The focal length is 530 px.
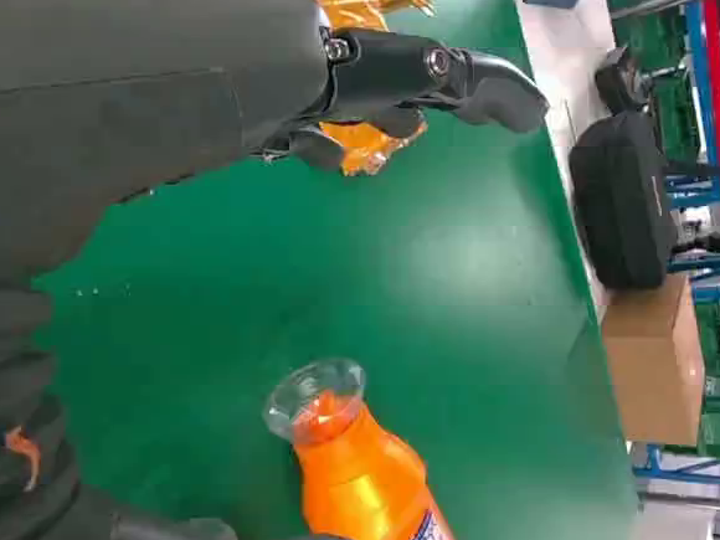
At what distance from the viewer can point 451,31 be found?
556 millimetres

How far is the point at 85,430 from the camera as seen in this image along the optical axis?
0.245m

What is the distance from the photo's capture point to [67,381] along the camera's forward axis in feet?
0.797

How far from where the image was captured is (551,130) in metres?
0.767
